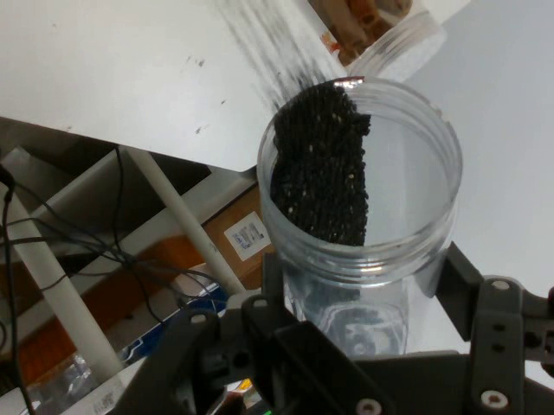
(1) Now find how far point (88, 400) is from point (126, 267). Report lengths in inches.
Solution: 24.7 in.
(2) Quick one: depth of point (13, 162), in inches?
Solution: 54.7 in.
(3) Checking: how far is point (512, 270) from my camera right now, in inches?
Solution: 38.5 in.
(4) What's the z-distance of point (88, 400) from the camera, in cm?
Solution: 68.3 cm.
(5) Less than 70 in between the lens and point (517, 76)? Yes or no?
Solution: Yes.
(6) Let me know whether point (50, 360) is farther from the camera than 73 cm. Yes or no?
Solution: Yes.
